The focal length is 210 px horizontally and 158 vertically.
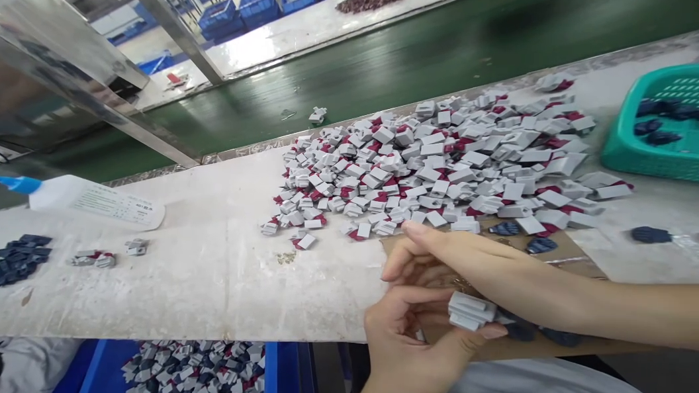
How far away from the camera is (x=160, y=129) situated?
0.337 metres

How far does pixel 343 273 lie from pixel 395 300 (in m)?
0.117

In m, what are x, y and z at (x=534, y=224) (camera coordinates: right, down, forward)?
(0.183, 0.041, 0.249)

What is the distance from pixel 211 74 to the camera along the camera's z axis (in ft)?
1.976

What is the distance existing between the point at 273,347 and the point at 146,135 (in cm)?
52.6

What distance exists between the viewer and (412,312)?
0.556 ft

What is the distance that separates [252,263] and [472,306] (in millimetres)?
259

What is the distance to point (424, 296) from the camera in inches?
5.77

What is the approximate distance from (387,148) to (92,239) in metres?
0.628

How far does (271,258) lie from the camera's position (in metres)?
0.276

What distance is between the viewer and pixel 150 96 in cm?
72.6

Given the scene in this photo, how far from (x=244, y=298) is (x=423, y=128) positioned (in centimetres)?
37.5

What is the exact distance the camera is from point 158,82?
0.816m

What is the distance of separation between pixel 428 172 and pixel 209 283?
36.2cm

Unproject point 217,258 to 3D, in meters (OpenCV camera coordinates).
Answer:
(-0.206, 0.128, 0.285)

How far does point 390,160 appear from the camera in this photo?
0.274 metres

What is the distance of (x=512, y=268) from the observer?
0.395ft

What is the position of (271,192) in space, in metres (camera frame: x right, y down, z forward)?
(-0.137, -0.011, 0.350)
